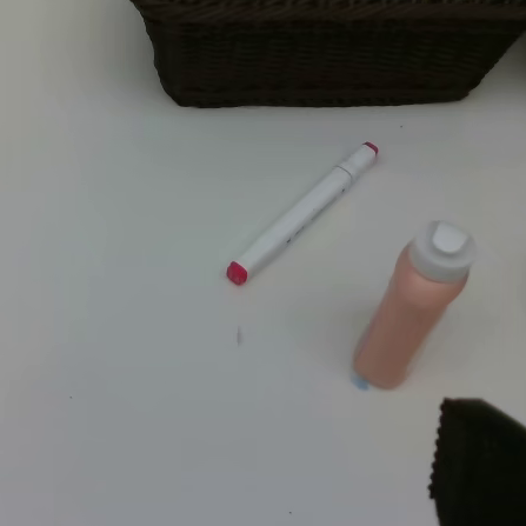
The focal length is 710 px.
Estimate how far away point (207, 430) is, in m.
0.399
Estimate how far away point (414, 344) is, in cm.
37.7
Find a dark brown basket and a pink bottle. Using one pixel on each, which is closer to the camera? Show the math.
Dark brown basket: pixel (245, 35), depth ≈ 44.3 cm
Pink bottle: pixel (433, 265), depth ≈ 32.5 cm
Depths: 32.5 < 44.3
Closer: pink bottle
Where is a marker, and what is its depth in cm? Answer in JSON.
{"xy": [281, 233], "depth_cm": 45.3}
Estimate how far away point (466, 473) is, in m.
0.110
